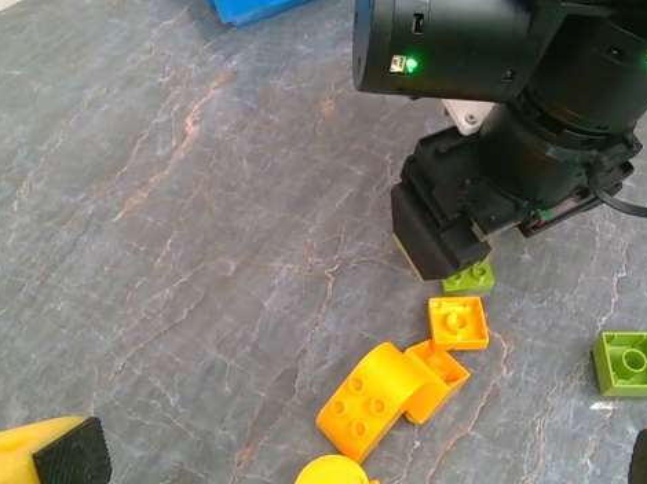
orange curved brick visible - yes
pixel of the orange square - (459, 322)
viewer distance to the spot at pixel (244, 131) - 0.440 m
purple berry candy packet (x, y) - not in view
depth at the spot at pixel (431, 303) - 0.327 m
